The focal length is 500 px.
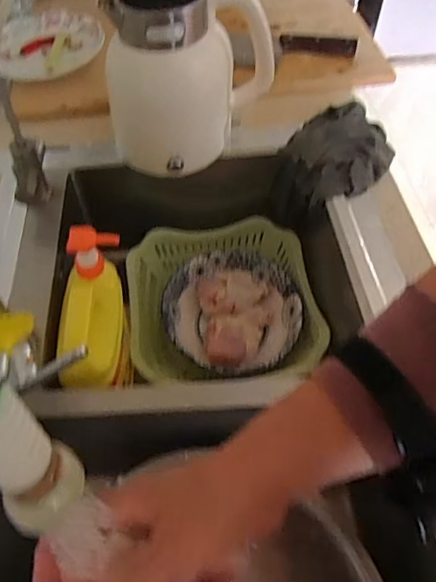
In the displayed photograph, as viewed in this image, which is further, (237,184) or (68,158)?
(237,184)

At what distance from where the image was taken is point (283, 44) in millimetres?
755

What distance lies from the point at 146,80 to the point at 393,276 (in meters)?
0.349

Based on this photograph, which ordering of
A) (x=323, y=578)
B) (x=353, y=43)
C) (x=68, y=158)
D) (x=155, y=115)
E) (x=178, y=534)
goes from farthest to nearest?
1. (x=353, y=43)
2. (x=68, y=158)
3. (x=155, y=115)
4. (x=323, y=578)
5. (x=178, y=534)

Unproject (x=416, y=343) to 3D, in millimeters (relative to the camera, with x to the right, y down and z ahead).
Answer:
(112, 27, 310)

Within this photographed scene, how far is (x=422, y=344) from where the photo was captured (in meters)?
0.310

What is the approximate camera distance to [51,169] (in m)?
0.642

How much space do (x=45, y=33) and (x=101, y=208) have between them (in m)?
0.351

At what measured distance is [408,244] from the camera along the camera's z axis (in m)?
0.591

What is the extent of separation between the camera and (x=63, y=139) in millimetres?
715

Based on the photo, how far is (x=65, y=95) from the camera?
26.92 inches

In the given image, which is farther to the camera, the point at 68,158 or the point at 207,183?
the point at 207,183

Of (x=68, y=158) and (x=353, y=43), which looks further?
(x=353, y=43)

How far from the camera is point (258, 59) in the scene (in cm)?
60.5

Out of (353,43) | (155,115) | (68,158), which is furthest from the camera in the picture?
(353,43)

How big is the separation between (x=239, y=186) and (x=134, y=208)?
0.169 m

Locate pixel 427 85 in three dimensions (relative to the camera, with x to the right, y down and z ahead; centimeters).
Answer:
(80.3, -80.3, 194.0)

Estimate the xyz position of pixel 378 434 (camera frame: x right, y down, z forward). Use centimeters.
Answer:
(9.2, 8.1, 32.3)

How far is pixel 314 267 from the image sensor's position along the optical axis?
69.8cm

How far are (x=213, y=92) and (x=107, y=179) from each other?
0.213 meters

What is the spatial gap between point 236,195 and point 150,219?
0.142 meters

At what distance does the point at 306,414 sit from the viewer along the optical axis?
1.064ft

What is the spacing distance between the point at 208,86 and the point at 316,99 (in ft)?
0.744
